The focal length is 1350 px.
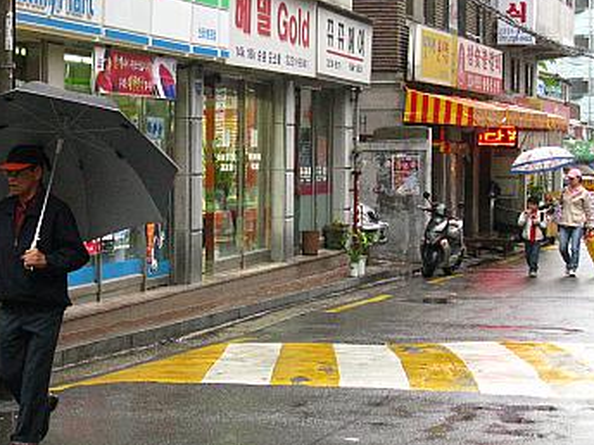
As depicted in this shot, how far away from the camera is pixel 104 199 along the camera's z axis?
8.30 m

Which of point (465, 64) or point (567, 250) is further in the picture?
point (465, 64)

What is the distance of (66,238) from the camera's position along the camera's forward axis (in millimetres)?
7720

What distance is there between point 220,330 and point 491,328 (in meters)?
3.13

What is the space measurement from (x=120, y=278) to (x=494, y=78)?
23.3 m

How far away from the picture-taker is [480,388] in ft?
35.8

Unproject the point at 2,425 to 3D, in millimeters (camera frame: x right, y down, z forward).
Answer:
(-1971, 1359, 9008)

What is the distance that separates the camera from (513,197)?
39.8 m

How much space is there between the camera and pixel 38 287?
24.9ft

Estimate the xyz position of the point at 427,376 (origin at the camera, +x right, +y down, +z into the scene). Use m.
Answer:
(1.10, 1.31, 11.54)

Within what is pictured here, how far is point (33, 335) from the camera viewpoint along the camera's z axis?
7.65 meters

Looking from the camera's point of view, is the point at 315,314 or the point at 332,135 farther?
the point at 332,135

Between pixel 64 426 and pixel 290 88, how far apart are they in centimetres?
1405

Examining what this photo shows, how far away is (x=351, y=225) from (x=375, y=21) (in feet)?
22.5

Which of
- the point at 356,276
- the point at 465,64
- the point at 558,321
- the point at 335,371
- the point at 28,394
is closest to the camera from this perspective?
the point at 28,394

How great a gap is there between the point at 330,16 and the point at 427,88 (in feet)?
30.6

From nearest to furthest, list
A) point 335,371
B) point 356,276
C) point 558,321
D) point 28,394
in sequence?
1. point 28,394
2. point 335,371
3. point 558,321
4. point 356,276

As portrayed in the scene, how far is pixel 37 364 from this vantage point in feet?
24.9

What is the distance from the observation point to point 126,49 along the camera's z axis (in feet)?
53.2

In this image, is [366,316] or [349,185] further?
[349,185]

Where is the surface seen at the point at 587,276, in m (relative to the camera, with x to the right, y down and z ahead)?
(5.20, 0.97, 24.46)

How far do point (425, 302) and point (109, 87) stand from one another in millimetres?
5908

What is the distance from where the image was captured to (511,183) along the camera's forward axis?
40.7 metres
